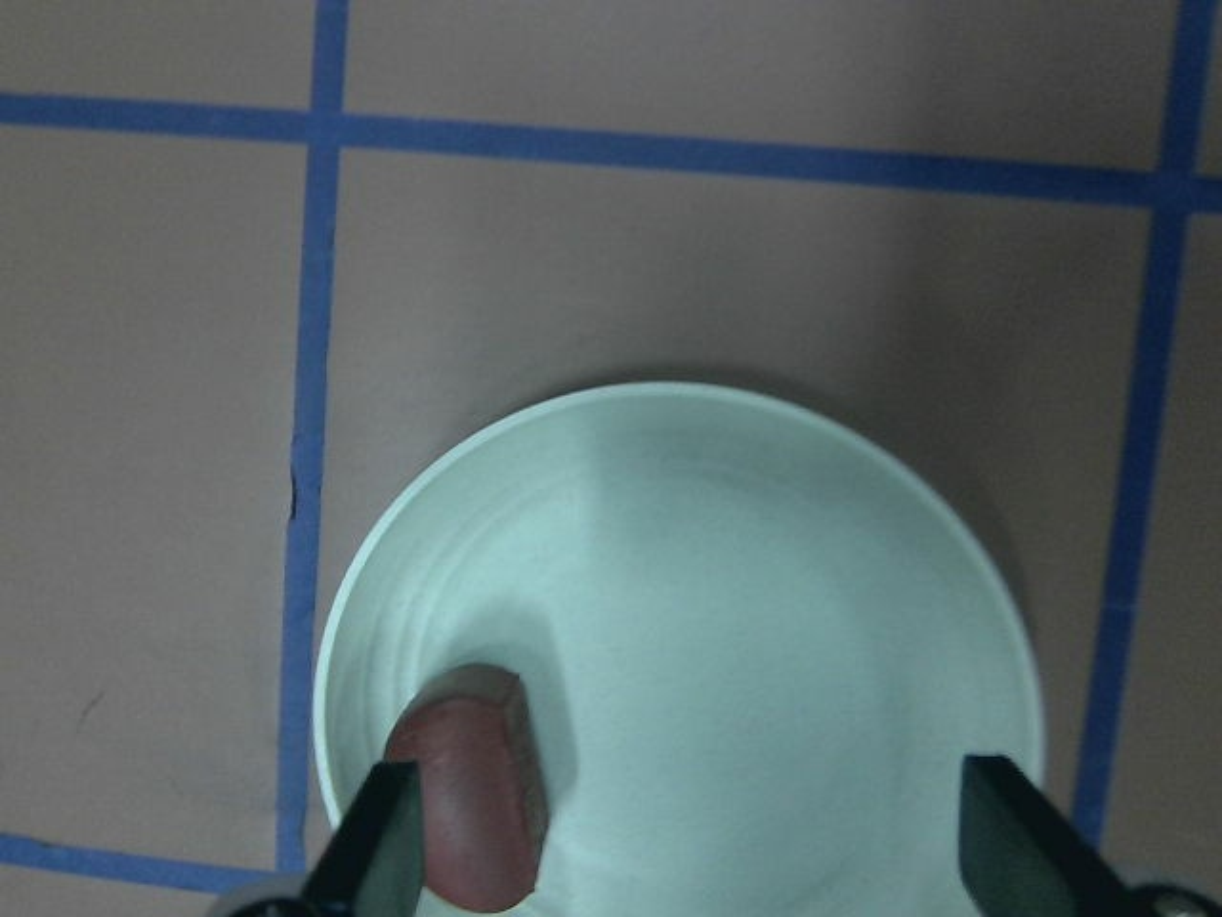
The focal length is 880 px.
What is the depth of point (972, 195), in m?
0.246
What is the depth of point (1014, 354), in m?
0.249
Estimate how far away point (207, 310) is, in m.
0.268
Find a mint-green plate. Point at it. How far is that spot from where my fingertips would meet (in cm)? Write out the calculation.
Where the fingertips would meet: at (684, 778), depth ≈ 16.0 cm
Mint-green plate: at (760, 639), depth ≈ 26.0 cm
Ahead = object depth - fingertip depth = 26.0 - 16.0 = 10.0 cm
Right of the fingertips ≈ 3.0 cm
Down from the fingertips ≈ -0.5 cm
Total distance = √(ahead² + right² + down²) = √(10.0² + 3.0² + (-0.5)²) = 10.5 cm
